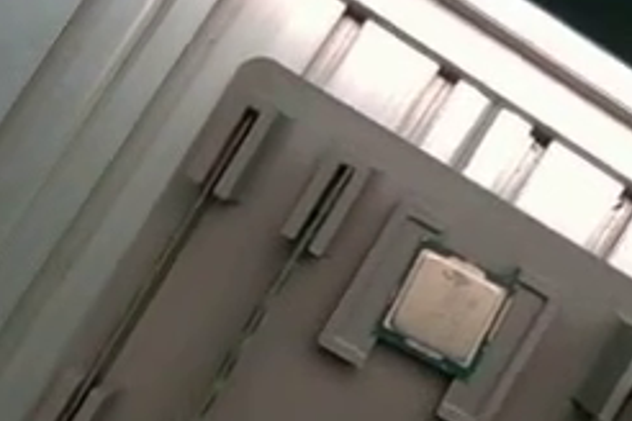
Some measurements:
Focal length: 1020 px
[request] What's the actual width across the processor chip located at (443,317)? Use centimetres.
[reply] 3.3 cm
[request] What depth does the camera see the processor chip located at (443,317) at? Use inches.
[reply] 13.6 in
